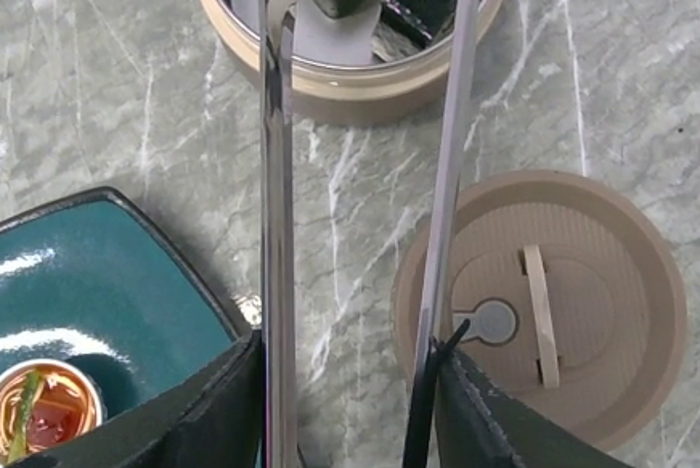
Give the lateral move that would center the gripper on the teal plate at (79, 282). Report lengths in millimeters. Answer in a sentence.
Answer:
The left-right offset of the teal plate at (79, 282) with respect to the end effector is 106 mm to the left.
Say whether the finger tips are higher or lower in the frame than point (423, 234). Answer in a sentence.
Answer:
In the frame, the finger tips appear lower than point (423, 234).
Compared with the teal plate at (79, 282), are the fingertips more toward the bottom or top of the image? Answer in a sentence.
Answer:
The fingertips are closer to the bottom edge than the teal plate at (79, 282).
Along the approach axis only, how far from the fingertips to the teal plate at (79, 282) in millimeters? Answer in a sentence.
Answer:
The approach depth from the fingertips to the teal plate at (79, 282) is about 66 mm.
